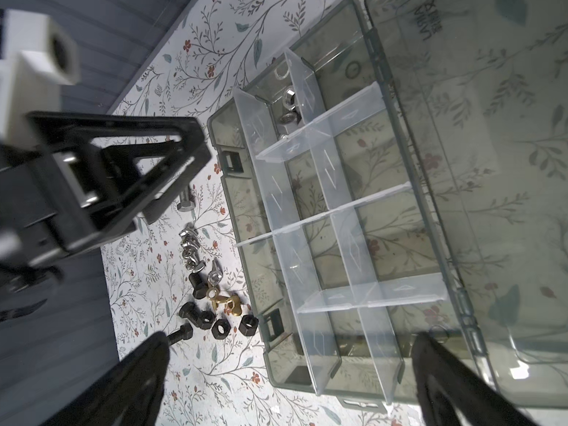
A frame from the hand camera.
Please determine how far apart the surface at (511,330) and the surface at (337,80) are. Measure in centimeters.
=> About 25.2 cm, straight-line.
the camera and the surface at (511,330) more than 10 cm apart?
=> Yep
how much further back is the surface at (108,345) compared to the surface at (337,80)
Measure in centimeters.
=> Roughly 44.4 cm.
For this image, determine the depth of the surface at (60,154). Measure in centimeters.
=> I'd say 12.7 cm.
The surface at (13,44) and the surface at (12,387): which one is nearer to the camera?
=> The closer one is the surface at (13,44).
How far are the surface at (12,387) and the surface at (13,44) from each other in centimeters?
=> My estimate is 74.2 cm.
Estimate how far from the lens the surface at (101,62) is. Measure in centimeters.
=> It's 48.6 cm away.
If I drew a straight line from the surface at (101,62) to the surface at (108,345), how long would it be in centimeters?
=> Roughly 66.0 cm.
